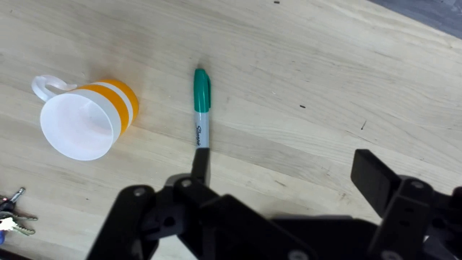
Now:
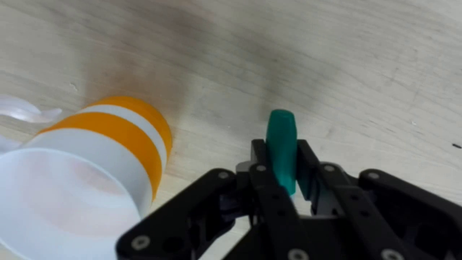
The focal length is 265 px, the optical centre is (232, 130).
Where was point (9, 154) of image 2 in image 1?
[56, 96]
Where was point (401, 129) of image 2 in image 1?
[268, 96]
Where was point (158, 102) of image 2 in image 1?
[129, 82]
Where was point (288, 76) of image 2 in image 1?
[198, 66]
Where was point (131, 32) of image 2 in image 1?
[113, 44]
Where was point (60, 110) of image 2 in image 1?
[76, 85]
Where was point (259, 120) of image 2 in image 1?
[186, 92]
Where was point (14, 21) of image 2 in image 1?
[53, 40]
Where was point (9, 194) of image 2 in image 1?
[53, 120]
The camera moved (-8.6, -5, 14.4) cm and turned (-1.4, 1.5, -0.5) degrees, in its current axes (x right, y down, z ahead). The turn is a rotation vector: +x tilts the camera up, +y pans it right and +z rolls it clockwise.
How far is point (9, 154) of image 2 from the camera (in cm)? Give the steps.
Same point in image 1: (56, 96)
Lens distortion: small
With the camera's turn undone = (56, 96) rotated by (1.4, -1.5, 0.5) degrees = (46, 87)
Disparity in y = 87 - 154 = -67 px
Pixels from centre = 87 - 130 = -43 px
Depth = (focal length · move down - pixels from centre · move ahead) / disparity = (265 · (-5) - (-43) · 14.4) / (-67) = (-1325 - (-619.2)) / (-67) = -705.8 / (-67) = 10.5 cm
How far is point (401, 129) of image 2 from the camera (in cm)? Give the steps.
Same point in image 1: (268, 96)
Lens distortion: small
With the camera's turn undone = (268, 96) rotated by (1.4, -1.5, 0.5) degrees = (261, 90)
Disparity in x = 261 - 401 = -140 px
Pixels from centre = 261 - 232 = 29 px
Depth = (focal length · move right - pixels from centre · move ahead) / disparity = (265 · (-8.6) - 29 · 14.4) / (-140) = (-2279 - 417.6) / (-140) = -2696.6 / (-140) = 19.3 cm
